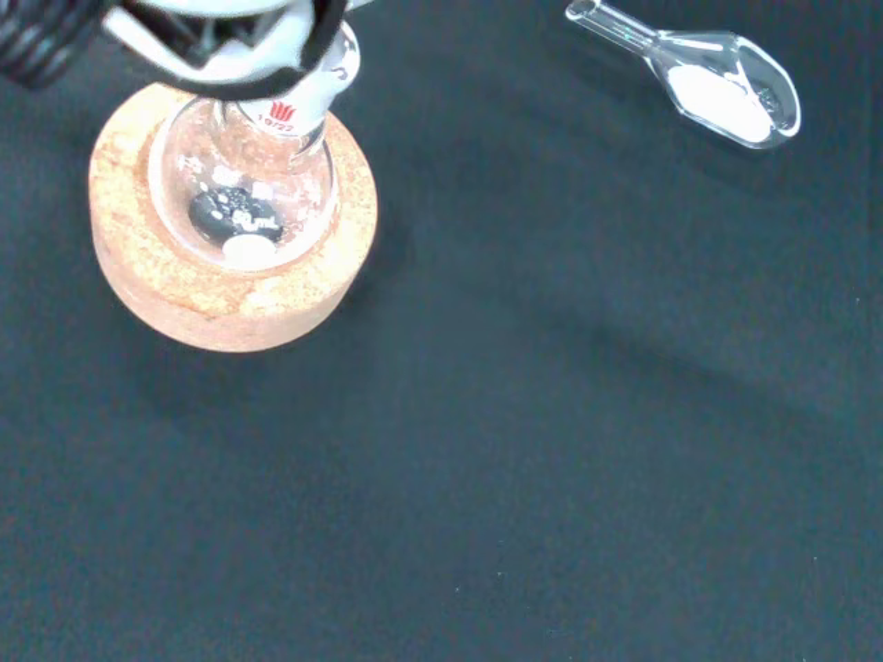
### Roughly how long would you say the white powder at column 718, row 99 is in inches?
about 2.0 inches

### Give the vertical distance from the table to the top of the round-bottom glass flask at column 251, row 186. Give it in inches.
about 3.4 inches

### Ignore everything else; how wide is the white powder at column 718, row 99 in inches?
about 0.7 inches

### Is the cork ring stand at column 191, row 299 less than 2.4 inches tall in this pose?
yes

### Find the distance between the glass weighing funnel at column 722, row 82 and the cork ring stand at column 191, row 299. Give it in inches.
about 9.4 inches

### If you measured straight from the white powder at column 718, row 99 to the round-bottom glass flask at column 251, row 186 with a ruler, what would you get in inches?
about 8.4 inches

